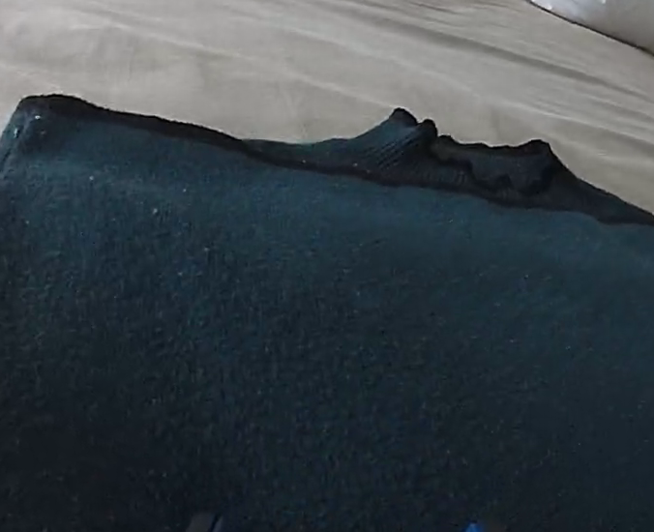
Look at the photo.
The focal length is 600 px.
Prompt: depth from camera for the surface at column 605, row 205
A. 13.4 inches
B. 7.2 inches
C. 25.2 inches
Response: A. 13.4 inches

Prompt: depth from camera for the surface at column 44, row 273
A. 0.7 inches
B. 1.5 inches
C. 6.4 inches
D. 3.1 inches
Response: C. 6.4 inches

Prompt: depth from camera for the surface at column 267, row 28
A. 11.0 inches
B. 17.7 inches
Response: B. 17.7 inches

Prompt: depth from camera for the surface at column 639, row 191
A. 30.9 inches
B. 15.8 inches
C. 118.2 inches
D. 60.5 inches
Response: B. 15.8 inches

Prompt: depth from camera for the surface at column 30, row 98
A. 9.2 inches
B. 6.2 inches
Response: A. 9.2 inches

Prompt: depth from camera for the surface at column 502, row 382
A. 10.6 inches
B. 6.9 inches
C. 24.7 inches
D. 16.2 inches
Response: B. 6.9 inches

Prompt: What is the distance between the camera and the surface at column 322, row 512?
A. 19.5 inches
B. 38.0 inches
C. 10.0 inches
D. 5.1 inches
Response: D. 5.1 inches

